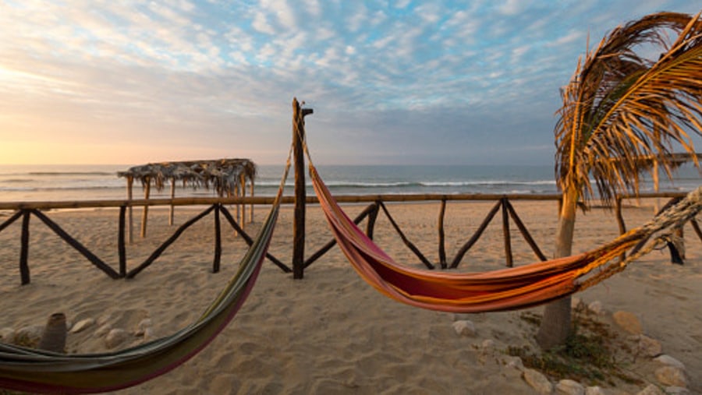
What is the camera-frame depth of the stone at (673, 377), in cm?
217.2
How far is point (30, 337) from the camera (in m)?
2.426
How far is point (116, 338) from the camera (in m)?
2.424
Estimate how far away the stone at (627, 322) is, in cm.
274.2
